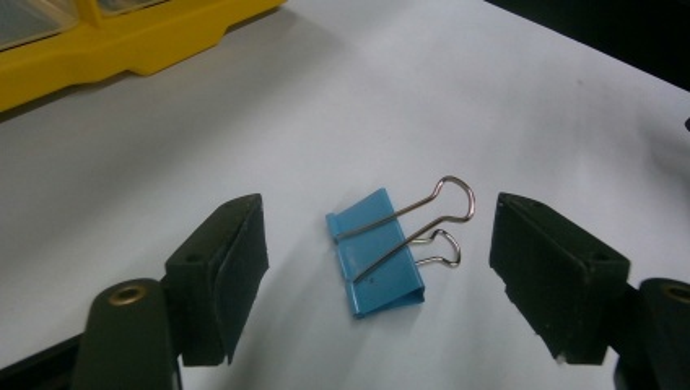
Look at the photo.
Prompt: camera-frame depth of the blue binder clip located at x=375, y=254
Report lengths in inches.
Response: 5.0 inches

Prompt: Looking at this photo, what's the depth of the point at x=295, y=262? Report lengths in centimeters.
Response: 13.3 centimeters

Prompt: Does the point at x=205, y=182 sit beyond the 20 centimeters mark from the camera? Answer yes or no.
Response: no

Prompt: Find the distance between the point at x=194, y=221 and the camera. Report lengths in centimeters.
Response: 13.4 centimeters

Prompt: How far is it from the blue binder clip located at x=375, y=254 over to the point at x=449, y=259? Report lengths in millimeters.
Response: 42 millimeters

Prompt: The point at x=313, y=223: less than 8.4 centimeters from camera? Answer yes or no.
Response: no

